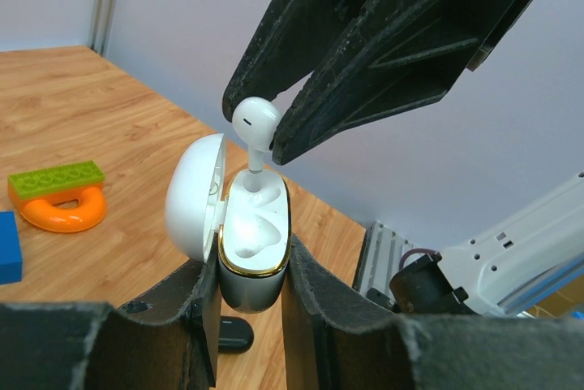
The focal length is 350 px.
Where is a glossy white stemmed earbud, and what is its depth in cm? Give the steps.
Location: (256, 120)
Edge pixels: (232, 126), (272, 139)
Apparent size = sqrt((272 - 232)^2 + (139 - 126)^2) = 42 px
Physical size ≈ 1.4 cm
Depth = focal length * physical size / apparent size = 350 * 1.4 / 42 = 11.7 cm
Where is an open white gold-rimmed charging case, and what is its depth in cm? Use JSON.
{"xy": [255, 236], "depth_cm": 10.9}
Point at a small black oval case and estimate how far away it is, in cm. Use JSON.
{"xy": [234, 334], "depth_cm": 4.2}
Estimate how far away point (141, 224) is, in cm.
44.7
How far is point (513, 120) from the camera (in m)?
0.550
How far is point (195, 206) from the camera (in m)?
0.096
